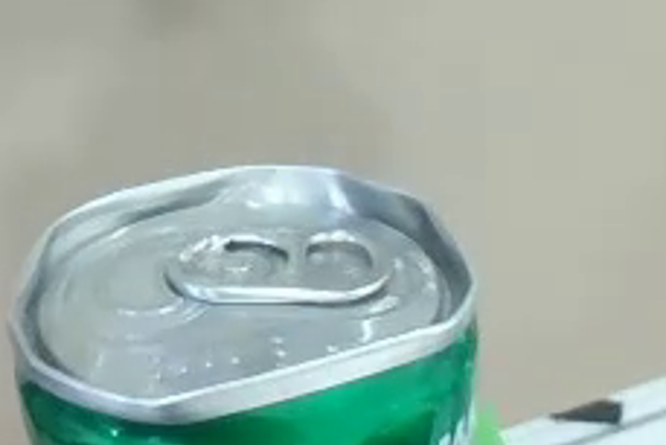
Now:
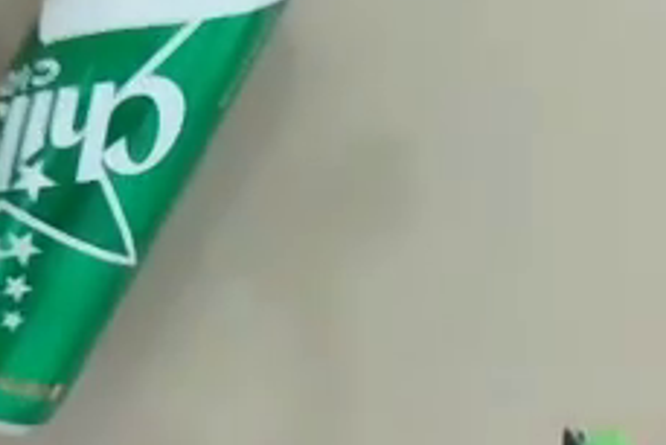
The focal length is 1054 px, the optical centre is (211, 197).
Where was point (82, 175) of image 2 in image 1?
out of view
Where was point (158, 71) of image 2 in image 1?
out of view
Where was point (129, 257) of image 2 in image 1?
out of view
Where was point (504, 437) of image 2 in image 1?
out of view
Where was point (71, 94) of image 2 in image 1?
out of view
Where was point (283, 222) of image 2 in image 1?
out of view
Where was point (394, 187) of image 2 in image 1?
out of view
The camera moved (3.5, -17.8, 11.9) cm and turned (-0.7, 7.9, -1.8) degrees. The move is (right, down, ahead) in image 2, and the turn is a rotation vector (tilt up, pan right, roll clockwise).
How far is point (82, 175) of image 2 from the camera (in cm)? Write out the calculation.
Match in image 1: out of view, so can't triangulate
Depth by eye ≈ 23.2 cm
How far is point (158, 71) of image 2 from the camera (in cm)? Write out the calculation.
Match in image 1: out of view, so can't triangulate
Depth by eye ≈ 23.1 cm
